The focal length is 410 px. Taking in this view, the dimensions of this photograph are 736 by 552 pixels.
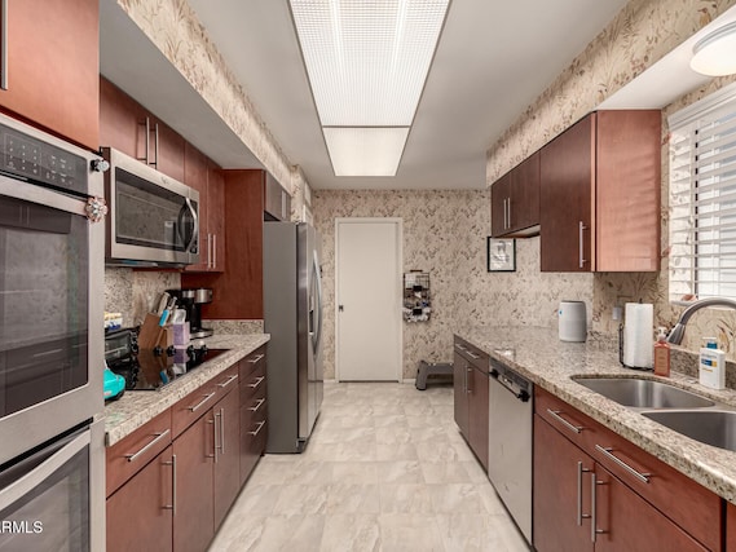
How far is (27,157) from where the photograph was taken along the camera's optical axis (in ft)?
2.85

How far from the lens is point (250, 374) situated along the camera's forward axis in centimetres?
263

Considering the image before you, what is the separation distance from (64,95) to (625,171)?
2.27 meters

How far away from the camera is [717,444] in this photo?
137 centimetres

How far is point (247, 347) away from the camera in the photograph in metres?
2.54

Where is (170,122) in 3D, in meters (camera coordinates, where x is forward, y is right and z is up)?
(2.18, -1.05, 0.82)

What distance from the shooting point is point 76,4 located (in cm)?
106

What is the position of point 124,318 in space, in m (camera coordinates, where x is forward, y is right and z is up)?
(2.29, -1.36, -0.24)

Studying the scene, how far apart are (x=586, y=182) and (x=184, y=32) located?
6.46 feet

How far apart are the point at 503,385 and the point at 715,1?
1.81 m

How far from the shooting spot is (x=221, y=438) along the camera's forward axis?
6.84 feet

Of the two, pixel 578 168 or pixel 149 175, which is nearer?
pixel 149 175

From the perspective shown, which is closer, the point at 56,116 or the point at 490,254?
the point at 56,116

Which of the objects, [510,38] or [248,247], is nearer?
[510,38]

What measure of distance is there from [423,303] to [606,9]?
12.6 ft

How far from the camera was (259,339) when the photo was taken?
9.42ft

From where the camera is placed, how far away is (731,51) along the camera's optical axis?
4.64ft

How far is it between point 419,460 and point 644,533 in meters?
1.97

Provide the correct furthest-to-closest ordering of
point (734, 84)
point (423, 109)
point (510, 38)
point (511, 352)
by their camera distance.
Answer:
point (423, 109)
point (511, 352)
point (510, 38)
point (734, 84)

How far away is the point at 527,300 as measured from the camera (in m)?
4.84

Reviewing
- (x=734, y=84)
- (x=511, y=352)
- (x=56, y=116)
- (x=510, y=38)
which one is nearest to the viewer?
(x=56, y=116)

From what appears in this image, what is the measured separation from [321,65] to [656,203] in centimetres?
184

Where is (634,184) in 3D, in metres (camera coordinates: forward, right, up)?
(2.06, 1.32, 0.46)
